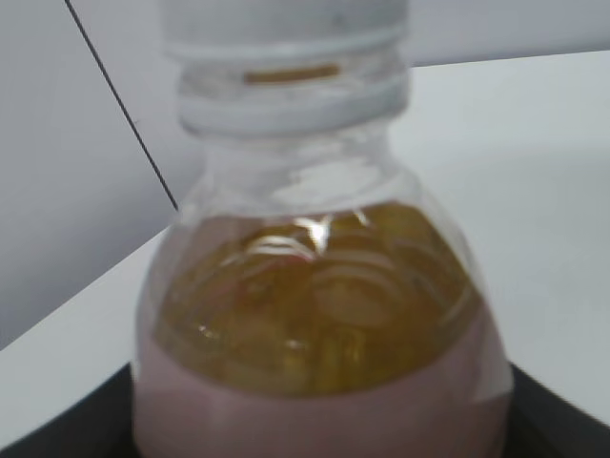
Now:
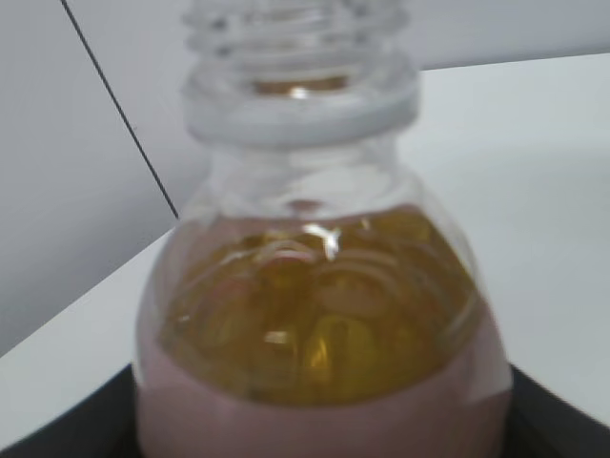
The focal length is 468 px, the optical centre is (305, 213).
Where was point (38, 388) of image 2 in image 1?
[39, 382]
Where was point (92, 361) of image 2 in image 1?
[93, 355]
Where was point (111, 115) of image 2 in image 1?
[112, 108]
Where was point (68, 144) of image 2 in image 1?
[68, 137]
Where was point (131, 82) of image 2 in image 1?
[131, 75]
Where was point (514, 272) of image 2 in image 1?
[514, 269]
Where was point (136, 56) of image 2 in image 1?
[136, 49]
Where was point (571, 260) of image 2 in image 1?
[572, 256]
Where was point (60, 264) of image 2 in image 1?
[61, 258]
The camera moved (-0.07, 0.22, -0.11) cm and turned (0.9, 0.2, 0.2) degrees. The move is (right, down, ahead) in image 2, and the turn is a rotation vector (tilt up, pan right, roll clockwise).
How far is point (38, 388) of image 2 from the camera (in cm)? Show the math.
Match in image 1: (39, 382)
Lens distortion: small
With the camera's turn undone = (39, 382) rotated by (-0.9, -0.2, -0.2) degrees = (36, 392)
Shift in y = 392 − 388 = 4 px, too small to triangulate
Depth ≈ 34.0 cm
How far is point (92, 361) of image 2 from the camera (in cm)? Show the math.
Match in image 1: (93, 355)
Lens distortion: small
With the camera's turn undone = (93, 355) rotated by (-0.9, -0.2, -0.2) degrees = (90, 364)
Shift in y = 364 − 361 = 3 px, too small to triangulate
Depth ≈ 34.7 cm
